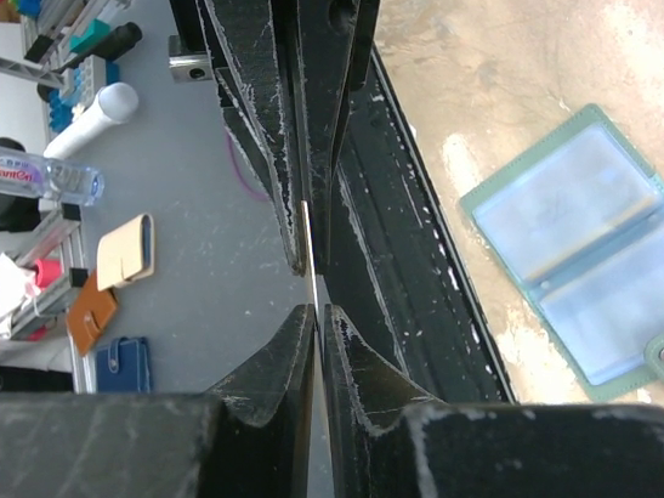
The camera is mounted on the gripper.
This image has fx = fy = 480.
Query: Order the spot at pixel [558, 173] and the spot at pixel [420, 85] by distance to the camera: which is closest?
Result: spot at pixel [558, 173]
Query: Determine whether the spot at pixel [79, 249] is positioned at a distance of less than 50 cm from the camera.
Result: nope
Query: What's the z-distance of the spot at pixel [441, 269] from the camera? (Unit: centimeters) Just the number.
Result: 36.1
